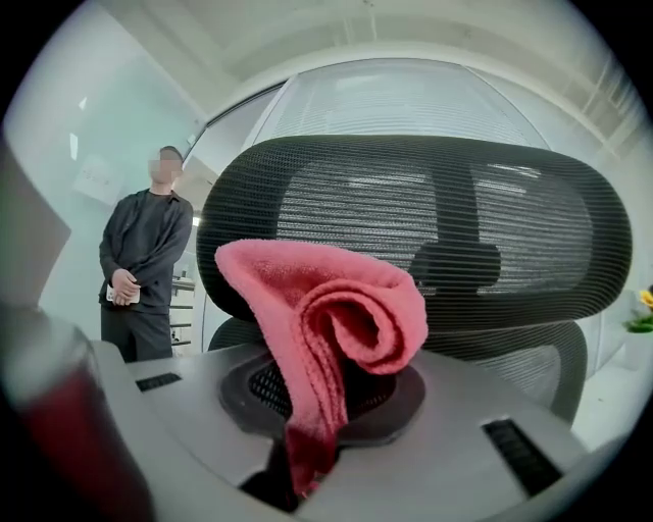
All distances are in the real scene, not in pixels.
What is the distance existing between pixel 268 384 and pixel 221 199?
0.111 metres

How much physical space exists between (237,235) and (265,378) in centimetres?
8.5

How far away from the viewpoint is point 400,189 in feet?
0.344

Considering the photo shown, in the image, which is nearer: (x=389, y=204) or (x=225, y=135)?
(x=389, y=204)

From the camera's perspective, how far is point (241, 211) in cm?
8.7

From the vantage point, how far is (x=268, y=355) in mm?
67

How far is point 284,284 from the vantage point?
0.080 m

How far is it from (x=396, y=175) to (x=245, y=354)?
0.151 metres

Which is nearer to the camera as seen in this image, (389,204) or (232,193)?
(232,193)

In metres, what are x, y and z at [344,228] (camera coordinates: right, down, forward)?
(0.012, -0.019, 0.103)

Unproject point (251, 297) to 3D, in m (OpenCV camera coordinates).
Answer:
(-0.039, 0.021, 0.074)

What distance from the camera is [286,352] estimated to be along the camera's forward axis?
0.222 ft

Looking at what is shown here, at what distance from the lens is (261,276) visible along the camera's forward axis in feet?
0.254

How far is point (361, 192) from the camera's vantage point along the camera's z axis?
10.4cm

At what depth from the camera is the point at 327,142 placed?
0.106 metres

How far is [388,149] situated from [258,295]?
0.143 metres

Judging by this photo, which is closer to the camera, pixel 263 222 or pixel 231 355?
pixel 231 355
